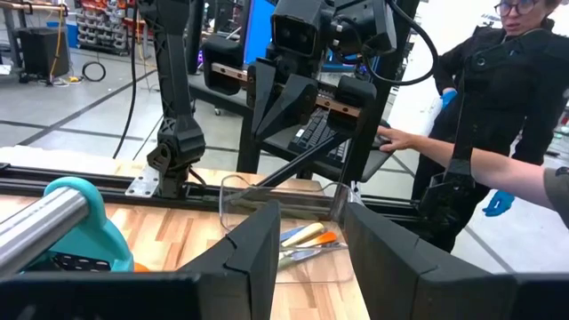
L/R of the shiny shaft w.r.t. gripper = Left
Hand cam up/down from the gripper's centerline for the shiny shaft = Down
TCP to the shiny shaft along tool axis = 0.03 m
